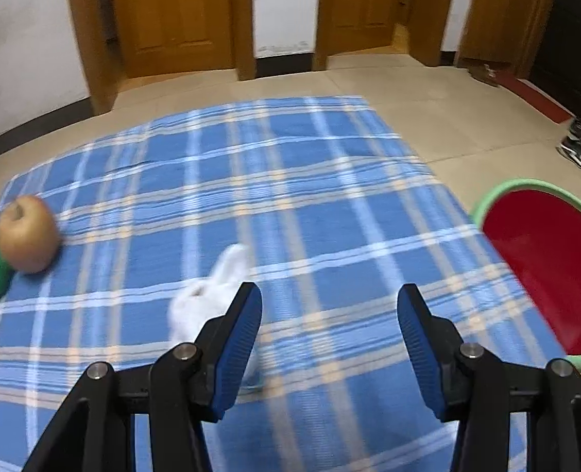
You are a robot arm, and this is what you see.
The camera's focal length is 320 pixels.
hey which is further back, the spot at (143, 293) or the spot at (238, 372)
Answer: the spot at (143, 293)
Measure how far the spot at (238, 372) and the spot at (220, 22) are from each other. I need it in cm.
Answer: ~195.6 cm
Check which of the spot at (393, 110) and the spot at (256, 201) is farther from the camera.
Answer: the spot at (393, 110)
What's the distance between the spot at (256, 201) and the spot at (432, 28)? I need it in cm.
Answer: ~224.8 cm
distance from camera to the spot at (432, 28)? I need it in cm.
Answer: ~170.8 cm
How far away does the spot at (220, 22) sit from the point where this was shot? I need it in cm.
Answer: ~151.7 cm
